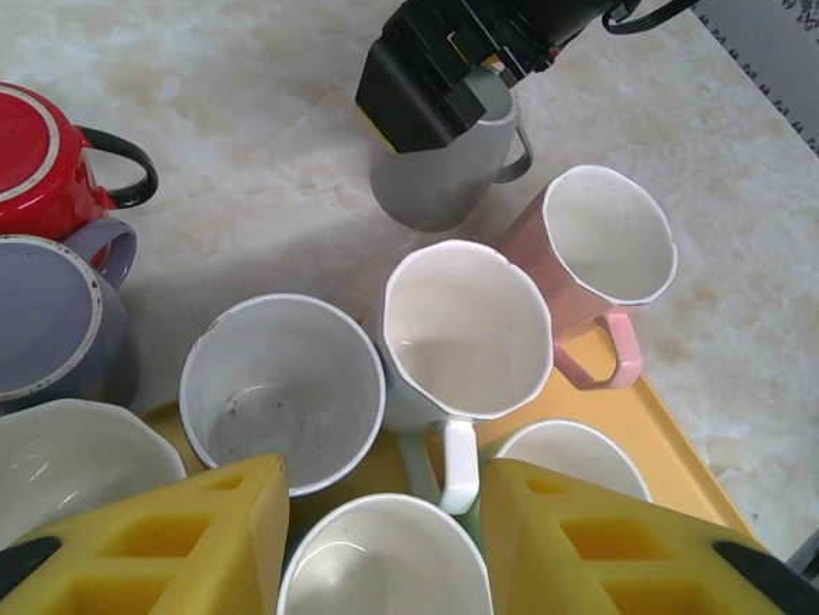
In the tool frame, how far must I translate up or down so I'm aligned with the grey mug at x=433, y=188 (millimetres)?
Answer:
down 31mm
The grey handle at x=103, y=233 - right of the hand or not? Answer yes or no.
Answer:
no
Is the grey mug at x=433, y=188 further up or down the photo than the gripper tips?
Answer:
up
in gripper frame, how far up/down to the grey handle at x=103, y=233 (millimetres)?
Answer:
down 26mm
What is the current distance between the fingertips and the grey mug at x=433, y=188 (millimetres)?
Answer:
282mm
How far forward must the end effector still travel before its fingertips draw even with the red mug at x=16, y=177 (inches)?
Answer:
6.9in
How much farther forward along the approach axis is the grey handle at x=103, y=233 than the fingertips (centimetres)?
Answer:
18.5cm
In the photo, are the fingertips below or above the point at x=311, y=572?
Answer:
above
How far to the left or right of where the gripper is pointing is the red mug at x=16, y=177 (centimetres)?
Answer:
left 16.8cm
